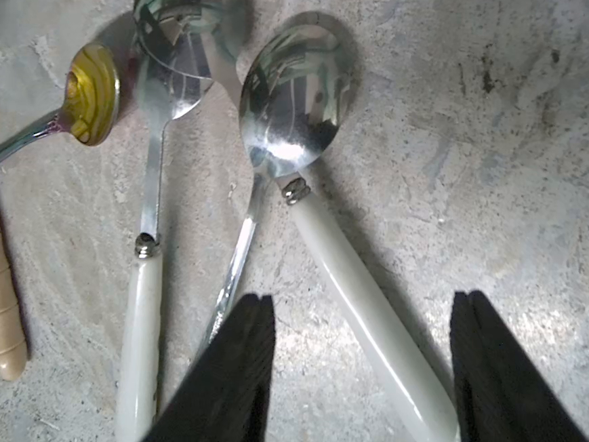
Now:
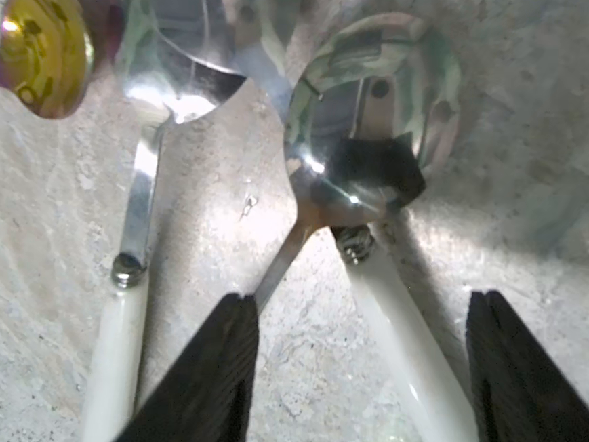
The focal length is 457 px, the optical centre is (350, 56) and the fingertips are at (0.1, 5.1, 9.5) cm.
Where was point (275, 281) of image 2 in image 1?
[254, 249]
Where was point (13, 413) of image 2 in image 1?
[67, 424]
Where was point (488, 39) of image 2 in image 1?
[366, 34]
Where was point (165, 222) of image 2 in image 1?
[175, 217]
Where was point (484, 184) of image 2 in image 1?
[383, 137]
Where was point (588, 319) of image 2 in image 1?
[474, 231]
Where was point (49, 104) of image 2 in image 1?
[94, 131]
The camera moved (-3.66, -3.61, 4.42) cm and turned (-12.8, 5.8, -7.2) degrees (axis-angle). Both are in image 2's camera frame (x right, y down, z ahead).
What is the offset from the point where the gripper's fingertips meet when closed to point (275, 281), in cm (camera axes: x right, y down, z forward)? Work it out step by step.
In image 1: (254, 249)
Lens distortion: small
Without the rotation = (254, 249) rotated by (12.8, -5.8, 7.2) degrees = (195, 126)
Shift in y = 126 - 281 = -155 px
Pixels from centre = 126 - 56 = 70 px
Depth = (focal length * move down - pixels from centre * move ahead) / shift = (457 * (-3.61) - 70 * 4.42) / (-155) = (-1649.77 - 309.4) / (-155) = -1959.17 / (-155) = 12.6 cm
Right of the camera ~ -2.1 cm
Down from the camera ~ 5.8 cm
Offset = (right, down, depth) - fingertips = (-2.1, 5.8, 12.6) - (0.1, 5.1, 9.5) = (-2.2, 0.7, 3.1) cm
Between the fingers? no
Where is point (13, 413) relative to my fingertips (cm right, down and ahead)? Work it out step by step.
In image 1: (67, 424)
Lens distortion: small
Without the rotation = (67, 424) rotated by (12.8, -5.8, 7.2) degrees = (6, 262)
Shift in y = 262 - 413 = -151 px
Pixels from centre = 262 - 56 = 206 px
Depth = (focal length * move down - pixels from centre * move ahead) / shift = (457 * (-3.61) - 206 * 4.42) / (-151) = (-1649.77 - 910.52) / (-151) = -2560.29 / (-151) = 17.0 cm
Right of the camera ~ -12.6 cm
Down from the camera ~ 12.4 cm
Offset = (right, down, depth) - fingertips = (-12.6, 12.4, 17.0) - (0.1, 5.1, 9.5) = (-12.7, 7.3, 7.5) cm
Between the fingers? no
